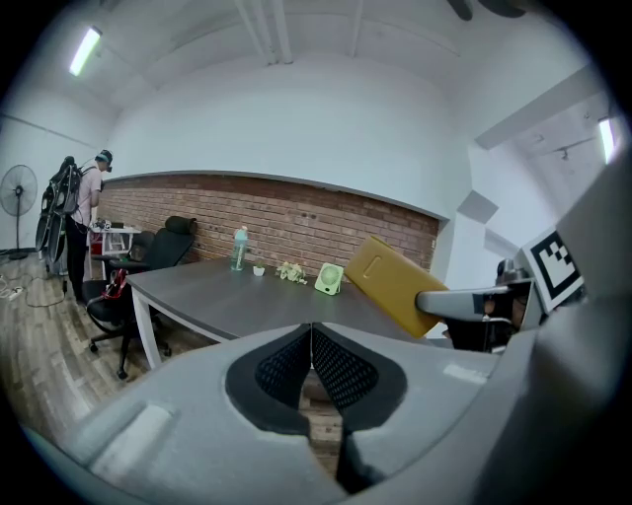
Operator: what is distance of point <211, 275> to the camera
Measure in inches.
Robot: 26.5 inches, roughly.
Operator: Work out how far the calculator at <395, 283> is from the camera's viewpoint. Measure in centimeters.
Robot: About 18.8 centimeters from the camera.
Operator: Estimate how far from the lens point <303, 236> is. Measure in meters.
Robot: It's roughly 1.141 meters from the lens.
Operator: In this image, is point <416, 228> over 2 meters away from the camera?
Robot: no
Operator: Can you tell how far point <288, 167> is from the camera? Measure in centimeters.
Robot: It's roughly 97.5 centimeters from the lens.
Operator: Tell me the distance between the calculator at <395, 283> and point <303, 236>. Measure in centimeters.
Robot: Straight line: 98.7 centimeters.
